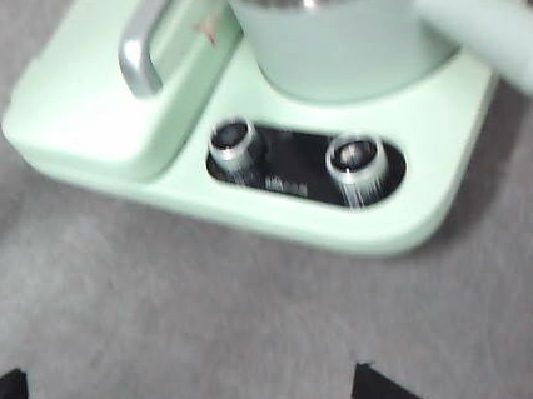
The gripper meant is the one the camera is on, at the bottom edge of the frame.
Say the depth of the knob seen at (357, 161). Give it in inches.
Answer: about 12.7 inches
Is the knob seen at (357, 161) sitting left or right of the fingertips?
Answer: right
